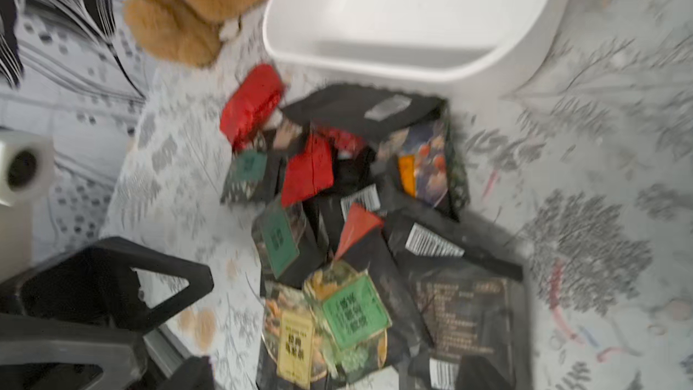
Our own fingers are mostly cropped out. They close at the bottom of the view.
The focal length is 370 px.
[request] Is the tea bags near (348, 310) at a distance of less than 9 centimeters from the tips of the gripper fingers?
[reply] no
